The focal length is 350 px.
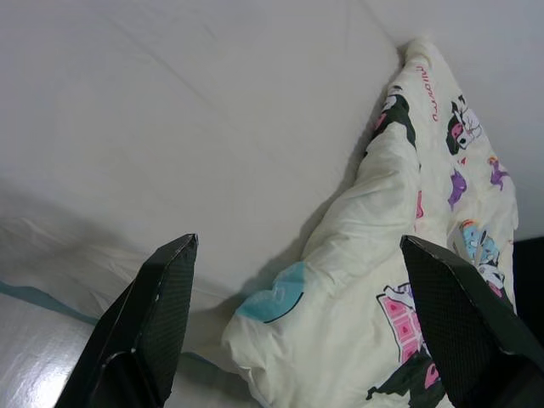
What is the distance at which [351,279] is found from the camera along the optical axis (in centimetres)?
37.8

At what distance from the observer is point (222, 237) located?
1.163 feet

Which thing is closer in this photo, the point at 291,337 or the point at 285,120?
the point at 291,337

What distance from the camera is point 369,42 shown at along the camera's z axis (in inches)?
30.10

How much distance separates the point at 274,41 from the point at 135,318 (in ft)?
1.742

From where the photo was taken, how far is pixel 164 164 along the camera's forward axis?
1.117 feet

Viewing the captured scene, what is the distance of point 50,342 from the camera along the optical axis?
60.1 centimetres

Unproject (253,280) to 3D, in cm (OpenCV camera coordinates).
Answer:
(-2.5, 9.4, 36.2)

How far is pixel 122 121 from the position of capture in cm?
32.8

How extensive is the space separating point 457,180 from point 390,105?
0.263 meters

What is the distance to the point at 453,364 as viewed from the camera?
0.079m

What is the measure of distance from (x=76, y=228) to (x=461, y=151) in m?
0.924

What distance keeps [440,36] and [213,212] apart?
848 millimetres

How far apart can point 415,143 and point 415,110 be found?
95mm

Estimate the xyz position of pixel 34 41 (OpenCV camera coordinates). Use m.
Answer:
(-0.225, -0.141, 0.304)

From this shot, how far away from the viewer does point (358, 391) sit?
374 mm

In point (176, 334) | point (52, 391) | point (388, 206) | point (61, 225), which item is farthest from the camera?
point (52, 391)

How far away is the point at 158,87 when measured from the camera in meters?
0.366

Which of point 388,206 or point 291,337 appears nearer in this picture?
point 291,337

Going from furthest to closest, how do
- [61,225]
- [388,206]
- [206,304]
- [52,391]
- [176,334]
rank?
[52,391]
[388,206]
[206,304]
[61,225]
[176,334]

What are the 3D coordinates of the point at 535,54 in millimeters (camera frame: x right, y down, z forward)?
(664, -356, 857)

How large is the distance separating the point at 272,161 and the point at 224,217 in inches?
4.34
